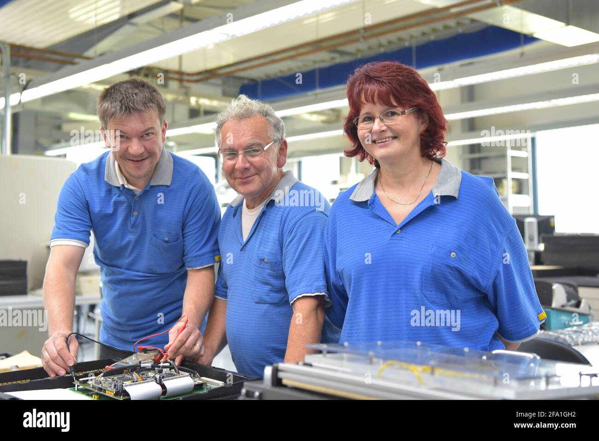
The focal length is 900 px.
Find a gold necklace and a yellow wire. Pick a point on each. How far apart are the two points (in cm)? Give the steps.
Gold necklace: at (417, 195), depth ≈ 202.5 cm
Yellow wire: at (401, 365), depth ≈ 150.8 cm
Offset across the image ≈ 31.2 cm
Depth offset = 202.5 - 150.8 = 51.7 cm
Total distance = √(offset across the image² + depth offset²) = √(31.2² + 51.7²) = 60.4 cm
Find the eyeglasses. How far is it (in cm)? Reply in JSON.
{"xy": [383, 117], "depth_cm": 200.8}
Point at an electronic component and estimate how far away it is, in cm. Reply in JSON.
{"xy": [145, 382], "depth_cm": 189.5}
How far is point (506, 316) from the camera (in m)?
1.992
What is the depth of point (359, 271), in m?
1.980
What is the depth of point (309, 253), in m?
2.124
